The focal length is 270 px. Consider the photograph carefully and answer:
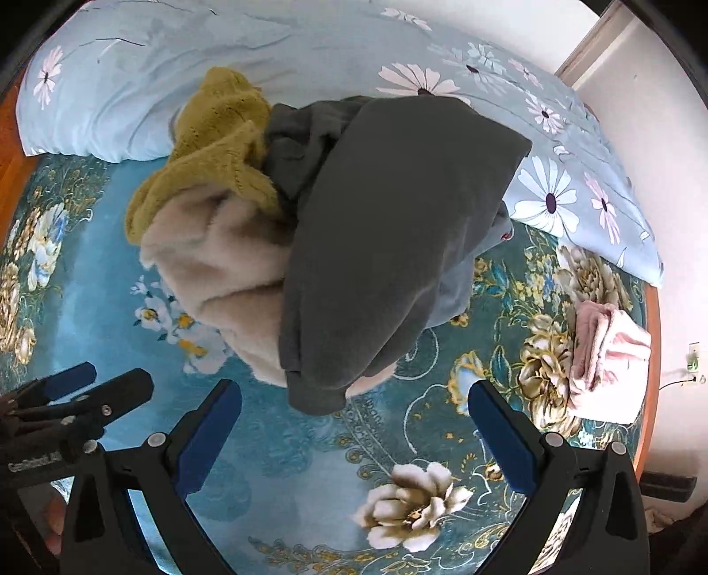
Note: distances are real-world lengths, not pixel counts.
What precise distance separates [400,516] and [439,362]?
0.724 ft

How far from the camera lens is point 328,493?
280 mm

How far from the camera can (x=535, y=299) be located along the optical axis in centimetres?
36.9

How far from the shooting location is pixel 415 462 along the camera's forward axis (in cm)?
29.6

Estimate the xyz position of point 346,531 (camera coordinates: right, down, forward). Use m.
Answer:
(-0.006, 0.307, 0.266)

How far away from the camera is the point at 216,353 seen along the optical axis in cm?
30.1

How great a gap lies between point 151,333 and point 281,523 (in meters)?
0.31

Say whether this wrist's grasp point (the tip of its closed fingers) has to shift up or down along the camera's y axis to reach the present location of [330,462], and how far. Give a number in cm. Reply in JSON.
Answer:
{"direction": "down", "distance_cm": 16.2}

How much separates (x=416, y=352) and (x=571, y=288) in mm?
332

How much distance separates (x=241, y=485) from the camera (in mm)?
269

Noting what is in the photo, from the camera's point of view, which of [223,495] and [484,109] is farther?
[484,109]

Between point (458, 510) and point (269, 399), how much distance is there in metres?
0.31

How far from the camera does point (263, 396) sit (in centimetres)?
30.2

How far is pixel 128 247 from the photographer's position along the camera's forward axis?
0.32 meters

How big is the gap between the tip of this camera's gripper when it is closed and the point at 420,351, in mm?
229

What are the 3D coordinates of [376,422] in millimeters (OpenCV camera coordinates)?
(32, 149, 310)

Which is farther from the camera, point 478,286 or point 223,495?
point 478,286

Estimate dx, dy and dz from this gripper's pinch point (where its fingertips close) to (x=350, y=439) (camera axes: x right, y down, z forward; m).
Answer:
(-0.002, 0.132, 0.173)

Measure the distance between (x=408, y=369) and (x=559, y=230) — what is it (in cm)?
36.6

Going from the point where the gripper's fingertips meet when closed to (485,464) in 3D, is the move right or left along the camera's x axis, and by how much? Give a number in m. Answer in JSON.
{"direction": "right", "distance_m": 0.189}

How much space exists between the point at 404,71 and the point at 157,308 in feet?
1.96

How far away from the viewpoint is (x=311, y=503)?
27.4cm

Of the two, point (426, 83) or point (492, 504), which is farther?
point (426, 83)

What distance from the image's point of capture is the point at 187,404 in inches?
11.08

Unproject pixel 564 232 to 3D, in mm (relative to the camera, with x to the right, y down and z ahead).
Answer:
(385, -123, 367)
